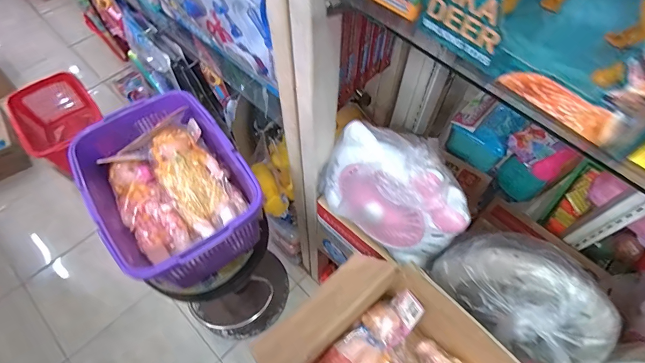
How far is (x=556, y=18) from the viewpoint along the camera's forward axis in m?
0.378

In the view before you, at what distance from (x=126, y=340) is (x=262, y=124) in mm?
1017

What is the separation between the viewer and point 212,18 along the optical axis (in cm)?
79.8

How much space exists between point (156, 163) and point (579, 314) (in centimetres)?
84.3

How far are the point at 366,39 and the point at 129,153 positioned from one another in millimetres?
589

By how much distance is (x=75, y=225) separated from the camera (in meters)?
1.597

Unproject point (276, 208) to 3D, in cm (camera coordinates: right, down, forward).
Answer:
(-13.2, 7.7, 105.0)

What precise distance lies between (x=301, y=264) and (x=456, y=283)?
88.8cm

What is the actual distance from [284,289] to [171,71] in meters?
0.880

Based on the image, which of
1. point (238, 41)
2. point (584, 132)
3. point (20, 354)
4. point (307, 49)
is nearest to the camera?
point (584, 132)

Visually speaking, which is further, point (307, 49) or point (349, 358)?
point (349, 358)

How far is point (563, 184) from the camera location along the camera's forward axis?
102.7cm

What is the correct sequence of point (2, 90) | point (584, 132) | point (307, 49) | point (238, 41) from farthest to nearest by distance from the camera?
point (2, 90) > point (238, 41) > point (307, 49) > point (584, 132)

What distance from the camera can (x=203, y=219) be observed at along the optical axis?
79.4cm

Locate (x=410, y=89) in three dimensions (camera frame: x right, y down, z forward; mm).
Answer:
(205, -214, 857)

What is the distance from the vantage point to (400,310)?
0.680 metres

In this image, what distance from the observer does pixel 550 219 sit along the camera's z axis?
3.080ft

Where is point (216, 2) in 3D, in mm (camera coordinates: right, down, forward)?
(-213, -359, 742)

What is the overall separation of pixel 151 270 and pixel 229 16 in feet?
1.657

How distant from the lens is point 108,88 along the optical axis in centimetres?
194.2

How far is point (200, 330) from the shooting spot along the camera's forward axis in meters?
1.380

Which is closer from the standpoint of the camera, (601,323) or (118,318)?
(601,323)

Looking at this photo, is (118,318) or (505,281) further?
(118,318)
